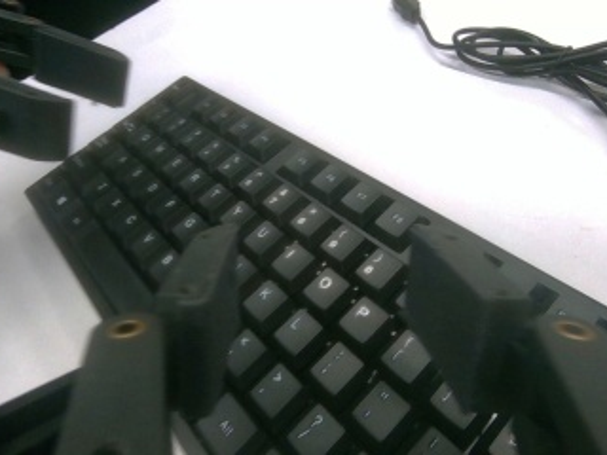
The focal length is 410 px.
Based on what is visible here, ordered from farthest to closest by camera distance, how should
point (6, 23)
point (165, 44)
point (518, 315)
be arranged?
1. point (165, 44)
2. point (6, 23)
3. point (518, 315)

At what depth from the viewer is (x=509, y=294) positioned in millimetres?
71

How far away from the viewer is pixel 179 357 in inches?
2.62

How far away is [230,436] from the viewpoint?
131 mm

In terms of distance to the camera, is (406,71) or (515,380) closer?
(515,380)

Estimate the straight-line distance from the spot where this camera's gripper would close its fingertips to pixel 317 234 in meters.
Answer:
0.06

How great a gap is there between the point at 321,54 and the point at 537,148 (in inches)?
6.40

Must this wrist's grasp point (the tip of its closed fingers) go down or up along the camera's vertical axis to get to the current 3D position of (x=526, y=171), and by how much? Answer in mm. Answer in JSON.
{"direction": "up", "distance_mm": 33}

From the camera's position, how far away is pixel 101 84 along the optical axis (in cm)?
19.0

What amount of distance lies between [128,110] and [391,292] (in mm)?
252

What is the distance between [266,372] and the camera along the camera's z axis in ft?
0.47

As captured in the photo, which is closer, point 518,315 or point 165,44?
point 518,315

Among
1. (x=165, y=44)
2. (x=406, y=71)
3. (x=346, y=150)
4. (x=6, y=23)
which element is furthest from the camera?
(x=165, y=44)

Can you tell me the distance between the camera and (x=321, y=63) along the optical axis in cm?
29.0

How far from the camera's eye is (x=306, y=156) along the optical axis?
0.20 m

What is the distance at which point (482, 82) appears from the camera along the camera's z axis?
24.3cm

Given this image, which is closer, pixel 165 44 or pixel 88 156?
pixel 88 156

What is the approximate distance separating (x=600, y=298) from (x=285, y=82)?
0.715ft

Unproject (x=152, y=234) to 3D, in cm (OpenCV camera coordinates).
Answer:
(-7.2, 0.3, 19.3)

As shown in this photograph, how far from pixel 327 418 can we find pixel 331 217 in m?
0.08

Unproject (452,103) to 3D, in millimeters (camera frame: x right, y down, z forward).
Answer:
(84, -71, 238)

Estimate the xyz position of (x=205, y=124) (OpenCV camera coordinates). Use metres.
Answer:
(-0.058, -0.061, 0.240)

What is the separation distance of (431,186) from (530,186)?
0.04 meters

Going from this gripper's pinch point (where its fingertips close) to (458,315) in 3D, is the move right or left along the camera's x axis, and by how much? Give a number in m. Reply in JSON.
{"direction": "right", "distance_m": 0.025}

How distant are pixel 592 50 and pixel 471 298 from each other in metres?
0.21

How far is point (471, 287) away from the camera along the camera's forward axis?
0.244 ft

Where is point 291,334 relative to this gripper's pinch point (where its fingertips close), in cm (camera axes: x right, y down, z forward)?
(-0.8, 3.2, 3.4)
